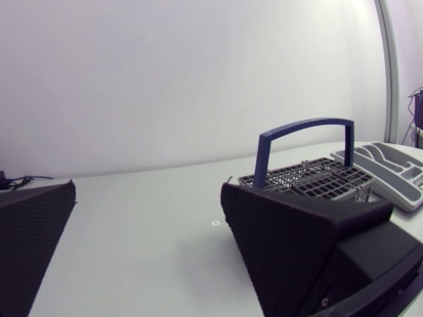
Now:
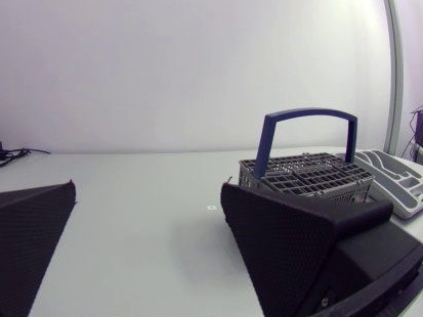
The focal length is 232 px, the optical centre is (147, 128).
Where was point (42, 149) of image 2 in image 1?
[45, 175]
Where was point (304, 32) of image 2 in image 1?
[295, 31]
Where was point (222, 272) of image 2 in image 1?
[229, 287]
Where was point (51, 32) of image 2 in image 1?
[43, 57]
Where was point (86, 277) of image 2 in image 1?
[99, 303]
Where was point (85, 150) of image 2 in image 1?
[88, 172]
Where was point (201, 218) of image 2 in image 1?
[206, 234]
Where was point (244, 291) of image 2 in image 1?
[250, 306]
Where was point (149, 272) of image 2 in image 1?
[158, 293]
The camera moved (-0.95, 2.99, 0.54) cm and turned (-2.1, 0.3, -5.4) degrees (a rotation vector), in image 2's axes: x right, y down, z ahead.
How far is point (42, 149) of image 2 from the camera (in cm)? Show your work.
Match in image 1: (45, 175)
Lens distortion: too large to triangulate
Estimated depth ≈ 80.4 cm
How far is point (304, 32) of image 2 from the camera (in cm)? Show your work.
Match in image 1: (295, 31)
Lens distortion: too large to triangulate
Estimated depth ≈ 73.5 cm
